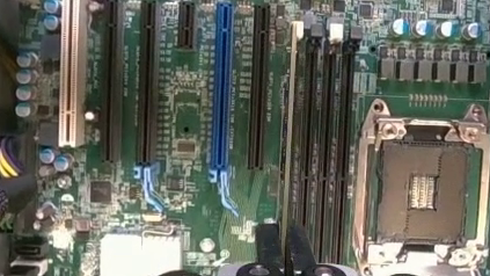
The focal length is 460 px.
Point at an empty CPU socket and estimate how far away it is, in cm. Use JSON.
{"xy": [422, 183], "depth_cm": 25.6}
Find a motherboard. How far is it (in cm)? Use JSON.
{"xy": [185, 117], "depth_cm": 25.4}
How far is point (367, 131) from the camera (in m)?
0.254
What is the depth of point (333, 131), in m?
0.253
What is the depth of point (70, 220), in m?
0.256
